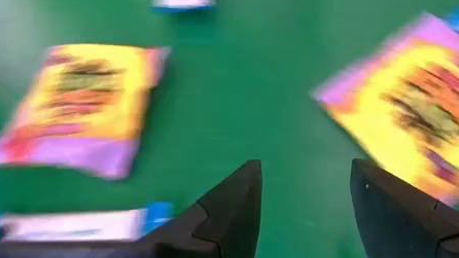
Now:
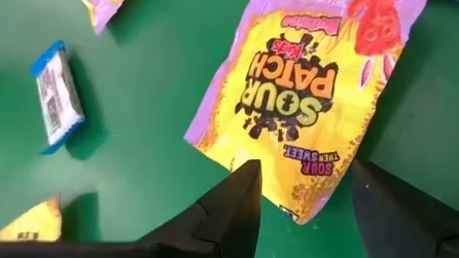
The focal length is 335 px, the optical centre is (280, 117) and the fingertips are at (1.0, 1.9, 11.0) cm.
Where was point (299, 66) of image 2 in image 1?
out of view
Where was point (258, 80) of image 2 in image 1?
[418, 89]
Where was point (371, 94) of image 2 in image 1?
out of view
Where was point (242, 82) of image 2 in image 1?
[395, 81]
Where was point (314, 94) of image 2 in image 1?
out of view
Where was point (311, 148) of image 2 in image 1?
[448, 160]
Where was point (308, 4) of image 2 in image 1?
out of view
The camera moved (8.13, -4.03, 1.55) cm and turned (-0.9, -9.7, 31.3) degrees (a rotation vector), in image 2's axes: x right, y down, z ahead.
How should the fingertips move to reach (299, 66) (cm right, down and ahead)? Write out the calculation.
In image 1: out of view, so can't triangulate
Depth ≈ 12.1 cm
Right of the camera = (x − centre x) × depth / focal length = (299 − 280) × 12.1 / 335 = 0.7 cm
Down from the camera = (y − centre y) × depth / focal length = (66 − 117) × 12.1 / 335 = -1.8 cm
Offset = (right, down, depth) − fingertips = (0.7, -1.8, 12.1) − (1.0, 1.9, 11.0) = (-0.3, -3.7, 1.1) cm
Between the fingers? no
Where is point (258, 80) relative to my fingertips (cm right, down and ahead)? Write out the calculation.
In image 1: (418, 89)
Lens distortion: small
Corrected for the turn = (418, 89) rotated by (0.9, 9.7, -31.3) degrees = (447, -8)
Disparity in x = 447 − 258 = 189 px
Pixels from centre = 447 − 280 = 167 px
Depth = (focal length × move right − pixels from centre × move ahead) / disparity = (335 × 8.13 − 167 × 1.55) / 189 = (2723.55 − 258.85) / 189 = 2464.7 / 189 = 13.0 cm
Right of the camera = (x − centre x) × depth / focal length = (258 − 280) × 13.0 / 335 = -0.9 cm
Down from the camera = (y − centre y) × depth / focal length = (80 − 117) × 13.0 / 335 = -1.4 cm
Offset = (right, down, depth) − fingertips = (-0.9, -1.4, 13.0) − (1.0, 1.9, 11.0) = (-1.9, -3.3, 2.0) cm
Between the fingers? no
